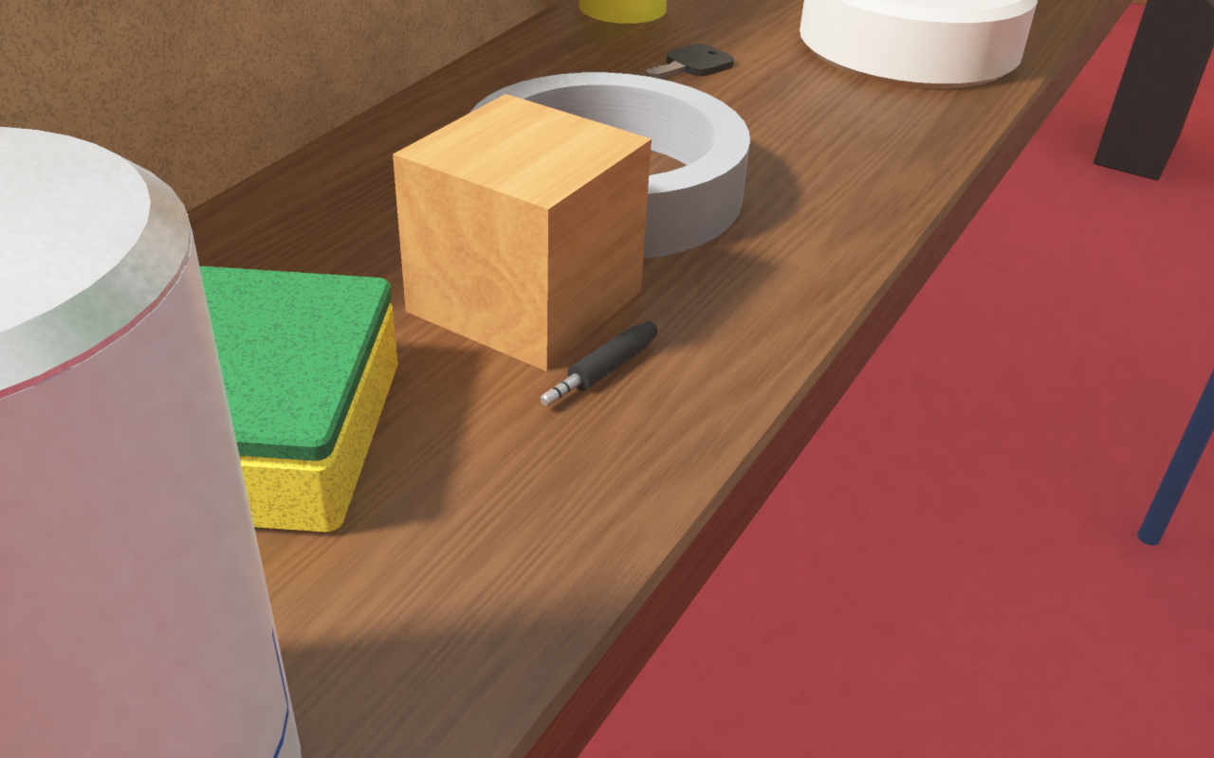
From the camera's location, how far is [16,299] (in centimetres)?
12.2

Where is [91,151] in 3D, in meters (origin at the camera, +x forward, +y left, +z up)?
(0.150, 0.069, 0.031)

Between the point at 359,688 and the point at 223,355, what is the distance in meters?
0.090

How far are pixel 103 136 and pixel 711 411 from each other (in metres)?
0.203

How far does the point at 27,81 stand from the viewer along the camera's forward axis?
0.312 m

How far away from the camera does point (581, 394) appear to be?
1.018 feet

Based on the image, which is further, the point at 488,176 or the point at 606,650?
the point at 488,176

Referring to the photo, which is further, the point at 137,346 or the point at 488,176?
the point at 488,176

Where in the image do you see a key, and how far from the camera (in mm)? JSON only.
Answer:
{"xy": [693, 62], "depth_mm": 500}

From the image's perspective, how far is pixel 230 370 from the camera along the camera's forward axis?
265 millimetres

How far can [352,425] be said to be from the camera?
0.267 m

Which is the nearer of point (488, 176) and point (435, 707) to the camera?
point (435, 707)

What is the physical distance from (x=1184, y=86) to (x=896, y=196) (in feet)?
6.802

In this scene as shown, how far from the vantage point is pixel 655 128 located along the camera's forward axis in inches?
16.87

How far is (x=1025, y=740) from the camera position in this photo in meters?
1.191

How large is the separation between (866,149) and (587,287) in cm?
17.6

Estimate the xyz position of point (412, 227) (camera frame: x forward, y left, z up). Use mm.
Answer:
(319, 56, 43)

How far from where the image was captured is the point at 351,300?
290mm
